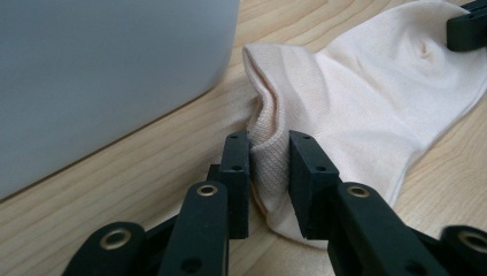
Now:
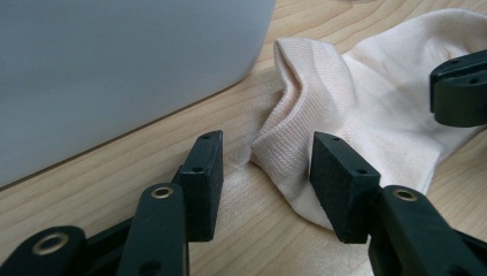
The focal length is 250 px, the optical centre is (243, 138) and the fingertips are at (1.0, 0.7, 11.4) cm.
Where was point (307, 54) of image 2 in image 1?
[277, 61]
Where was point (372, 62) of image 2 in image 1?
[347, 60]
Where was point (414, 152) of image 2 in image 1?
[382, 158]
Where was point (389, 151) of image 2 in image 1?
[359, 158]
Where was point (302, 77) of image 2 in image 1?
[276, 87]
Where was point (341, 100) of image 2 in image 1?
[313, 107]
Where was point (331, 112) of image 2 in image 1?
[302, 121]
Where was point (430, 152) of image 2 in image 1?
[398, 156]
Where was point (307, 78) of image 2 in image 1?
[280, 88]
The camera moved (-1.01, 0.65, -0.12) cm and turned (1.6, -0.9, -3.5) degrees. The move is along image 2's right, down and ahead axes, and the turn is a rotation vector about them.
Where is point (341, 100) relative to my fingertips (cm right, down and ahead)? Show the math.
Same point in image 1: (313, 107)
Lens distortion: small
With the camera's turn undone = (313, 107) rotated by (-1.6, 0.9, 3.5) degrees = (319, 118)
Parallax in x = 319 - 341 = -22 px
Pixels from centre = 319 - 243 = 76 px
Depth = (focal length * move right - pixels from centre * move ahead) / parallax = (250 * (-1.01) - 76 * (-0.12)) / (-22) = (-252.5 - (-9.12)) / (-22) = -243.38 / (-22) = 11.1 cm
Right of the camera = (x - centre x) * depth / focal length = (341 - 243) * 11.1 / 250 = 4.4 cm
Down from the camera = (y - centre y) * depth / focal length = (100 - 138) * 11.1 / 250 = -1.7 cm
From the fingertips = (right, down, depth) - fingertips = (4.4, -1.7, 11.1) - (1.0, 0.7, 11.4) = (3.4, -2.4, -0.3) cm
Would the fingertips close on that exact spot? no
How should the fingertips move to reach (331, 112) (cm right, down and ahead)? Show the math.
Same point in image 1: (302, 121)
Lens distortion: small
With the camera's turn undone = (302, 121) rotated by (-1.6, 0.9, 3.5) degrees = (307, 132)
Parallax in x = 307 - 331 = -24 px
Pixels from centre = 307 - 243 = 64 px
Depth = (focal length * move right - pixels from centre * move ahead) / parallax = (250 * (-1.01) - 64 * (-0.12)) / (-24) = (-252.5 - (-7.68)) / (-24) = -244.82 / (-24) = 10.2 cm
Right of the camera = (x - centre x) * depth / focal length = (331 - 243) * 10.2 / 250 = 3.6 cm
Down from the camera = (y - centre y) * depth / focal length = (112 - 138) * 10.2 / 250 = -1.1 cm
From the fingertips = (right, down, depth) - fingertips = (3.6, -1.1, 10.2) - (1.0, 0.7, 11.4) = (2.6, -1.8, -1.2) cm
Would the fingertips close on that exact spot? no
